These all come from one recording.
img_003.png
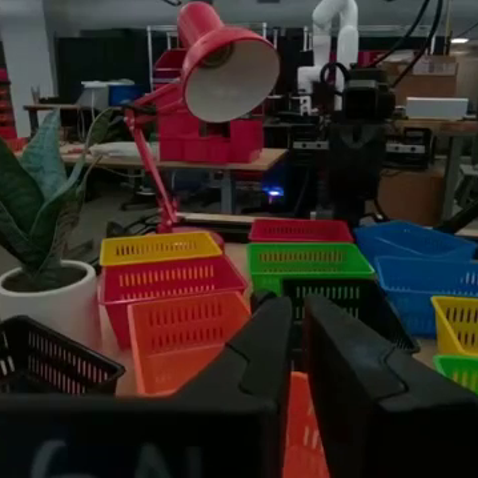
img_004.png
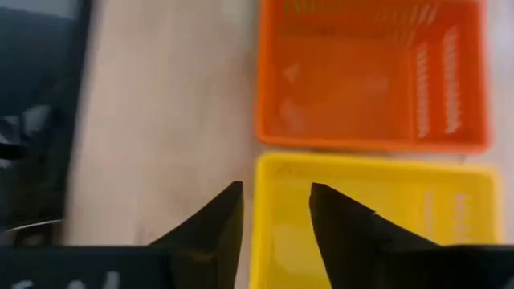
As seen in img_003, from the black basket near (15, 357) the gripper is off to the right.
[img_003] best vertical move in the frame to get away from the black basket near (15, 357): up
